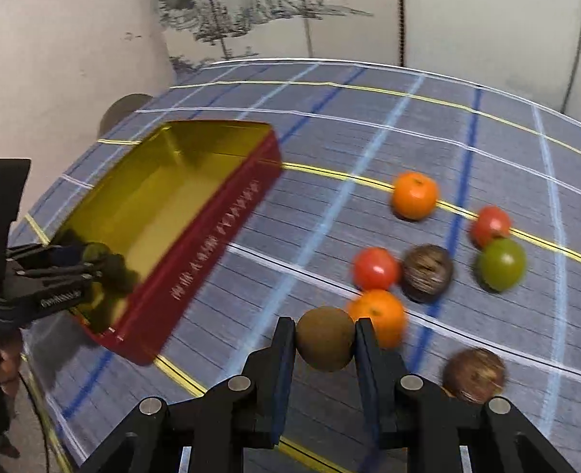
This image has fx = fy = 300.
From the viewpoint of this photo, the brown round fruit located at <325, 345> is 10.2 centimeters away.
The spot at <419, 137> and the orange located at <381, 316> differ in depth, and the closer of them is the orange located at <381, 316>.
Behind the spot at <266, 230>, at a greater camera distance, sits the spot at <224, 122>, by 4.5 centimeters.
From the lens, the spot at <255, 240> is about 24.1 centimeters away.
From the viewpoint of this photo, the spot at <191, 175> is 32.3 centimeters away.
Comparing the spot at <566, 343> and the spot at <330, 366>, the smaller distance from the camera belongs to the spot at <330, 366>.
